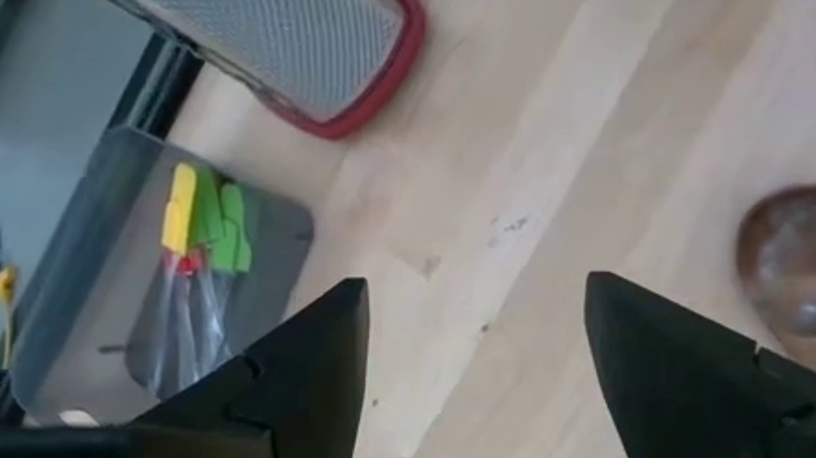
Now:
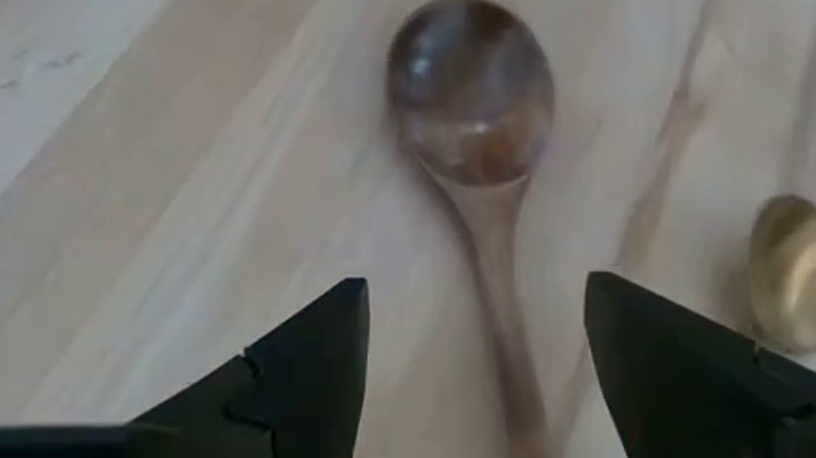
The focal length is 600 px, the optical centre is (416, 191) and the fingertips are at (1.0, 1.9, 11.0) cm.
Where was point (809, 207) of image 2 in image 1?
out of view
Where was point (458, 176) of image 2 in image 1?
[794, 330]
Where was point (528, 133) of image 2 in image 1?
out of view
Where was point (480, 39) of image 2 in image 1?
[814, 231]
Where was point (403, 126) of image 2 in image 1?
[748, 290]
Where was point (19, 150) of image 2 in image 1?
[503, 285]
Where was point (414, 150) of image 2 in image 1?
[757, 306]
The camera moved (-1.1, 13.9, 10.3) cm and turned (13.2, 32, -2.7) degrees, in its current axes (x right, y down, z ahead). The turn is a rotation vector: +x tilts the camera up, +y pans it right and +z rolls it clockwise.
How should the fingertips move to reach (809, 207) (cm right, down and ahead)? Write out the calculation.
Match in image 1: out of view, so can't triangulate
Estimated depth ≈ 19.4 cm
Right of the camera ≈ 12.9 cm
Down from the camera ≈ 0.5 cm
Offset = (right, down, depth) - fingertips = (12.9, 0.5, 19.4) - (1.0, 1.9, 11.0) = (11.9, -1.4, 8.4) cm
Between the fingers? no
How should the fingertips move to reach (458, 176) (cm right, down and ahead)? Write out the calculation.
Match in image 1: (794, 330)
Lens distortion: small
Corrected for the turn = (794, 330) rotated by (-13.2, -32, 2.7) degrees = (420, 462)
Parallax in y = 462 - 176 = 286 px
Pixels from centre = 462 - 191 = 271 px
Depth = (focal length * move down - pixels from centre * move ahead) / parallax = (600 * 13.9 - 271 * 10.3) / 286 = (8340 - 2791.3) / 286 = 5548.7 / 286 = 19.4 cm
Right of the camera = (x - centre x) * depth / focal length = (458 - 416) * 19.4 / 600 = 1.4 cm
Down from the camera = (y - centre y) * depth / focal length = (176 - 191) * 19.4 / 600 = -0.5 cm
Offset = (right, down, depth) - fingertips = (1.4, -0.5, 19.4) - (1.0, 1.9, 11.0) = (0.4, -2.4, 8.4) cm
Between the fingers? no
